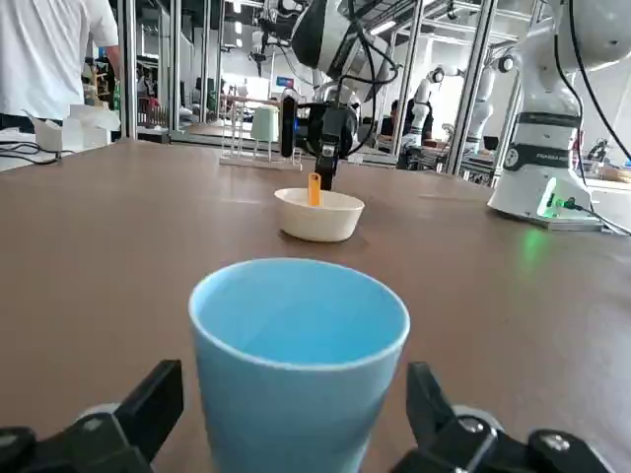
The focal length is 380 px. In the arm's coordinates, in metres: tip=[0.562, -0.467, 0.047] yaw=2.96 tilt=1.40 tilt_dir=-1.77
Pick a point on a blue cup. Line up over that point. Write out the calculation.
Blue cup: at (301, 337)
Spot straight below the gripper: (287, 461)
Gap right in the image ~ 0.000 m
Gap up in the image ~ 0.020 m
Image right, in the arm's axes = (cos(yaw), sin(yaw)) = (cos(2.96), sin(2.96)) = (-0.984, 0.181)
Image up, in the arm's axes = (-sin(yaw), cos(yaw)) = (-0.181, -0.984)
Move = gap right * image right + gap up * image up = 0.000 * (-0.984, 0.181) + 0.020 * (-0.181, -0.984) = (-0.004, -0.020) m
Target = tip + move = (0.562, -0.467) + (-0.004, -0.020) = (0.558, -0.487) m
Distance to move = sqrt((-0.004)**2 + (-0.020)**2) = 0.02040 m
Lined up already (within 0.02 m)? 0.02040 >= 0.02, so no
